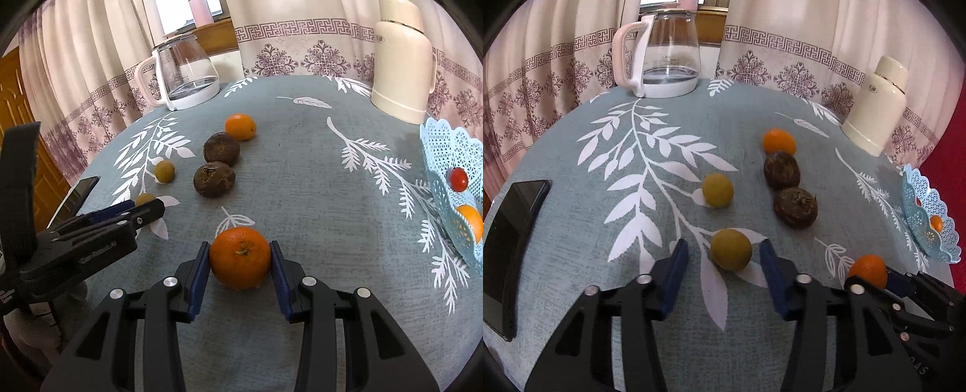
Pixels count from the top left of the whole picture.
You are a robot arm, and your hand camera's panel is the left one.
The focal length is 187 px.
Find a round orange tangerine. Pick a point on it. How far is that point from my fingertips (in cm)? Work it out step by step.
Where the fingertips would meet: pixel (241, 250), depth ≈ 12.9 cm
Round orange tangerine: pixel (240, 257), depth ≈ 9.7 cm
Forward = object depth - fingertip depth = 9.7 - 12.9 = -3.2 cm
Right of the fingertips ≈ -0.1 cm
Down from the fingertips ≈ -0.5 cm
Distance = sqrt(forward^2 + right^2 + down^2) = sqrt((-3.2)^2 + (-0.1)^2 + (-0.5)^2) = 3.2 cm
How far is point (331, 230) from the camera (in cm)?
12.7
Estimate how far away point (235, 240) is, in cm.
10.2
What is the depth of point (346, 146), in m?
0.183
